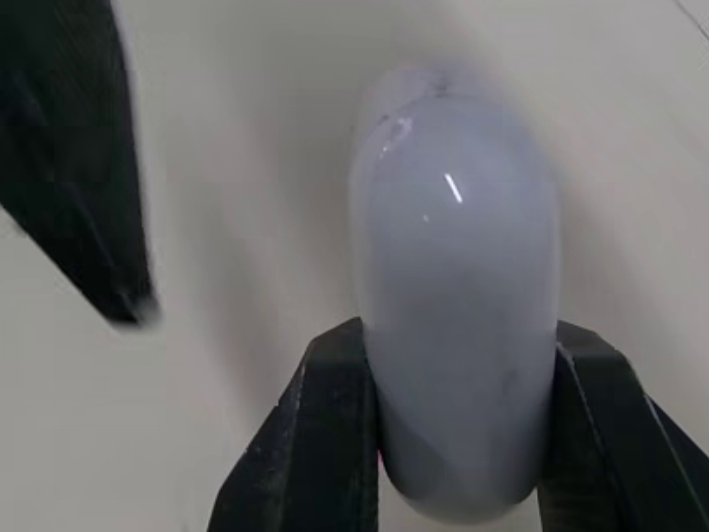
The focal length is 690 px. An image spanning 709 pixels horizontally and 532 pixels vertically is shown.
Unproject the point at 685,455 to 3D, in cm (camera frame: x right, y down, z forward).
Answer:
(3.1, 1.8, 6.2)

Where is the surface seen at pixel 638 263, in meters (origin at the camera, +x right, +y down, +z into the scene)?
(0.083, -0.001, 0.196)

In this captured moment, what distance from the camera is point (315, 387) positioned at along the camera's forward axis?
0.071m

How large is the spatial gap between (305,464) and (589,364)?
0.105 ft

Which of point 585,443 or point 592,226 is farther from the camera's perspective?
point 592,226

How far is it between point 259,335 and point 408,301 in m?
0.104

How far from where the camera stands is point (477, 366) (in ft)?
0.220

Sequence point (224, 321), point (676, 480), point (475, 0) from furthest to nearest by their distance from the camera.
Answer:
point (475, 0)
point (224, 321)
point (676, 480)

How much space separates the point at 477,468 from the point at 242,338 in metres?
0.102

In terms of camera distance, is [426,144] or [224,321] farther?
[224,321]

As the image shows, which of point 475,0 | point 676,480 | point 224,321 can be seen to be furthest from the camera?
point 475,0

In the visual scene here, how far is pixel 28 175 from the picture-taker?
0.063 m

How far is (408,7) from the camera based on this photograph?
0.239 meters

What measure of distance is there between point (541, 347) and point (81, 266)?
4.6 cm

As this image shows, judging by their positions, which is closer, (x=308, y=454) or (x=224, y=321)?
(x=308, y=454)

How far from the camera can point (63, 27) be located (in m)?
0.067

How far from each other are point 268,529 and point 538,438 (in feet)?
0.102

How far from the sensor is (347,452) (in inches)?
2.52

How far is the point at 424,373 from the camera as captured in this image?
0.068m

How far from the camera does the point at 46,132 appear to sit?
0.062 meters

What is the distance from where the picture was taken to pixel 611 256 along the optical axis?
0.196 m

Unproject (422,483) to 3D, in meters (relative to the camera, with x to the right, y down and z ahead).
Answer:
(0.007, 0.024, 0.074)

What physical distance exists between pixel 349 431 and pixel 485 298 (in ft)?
0.060
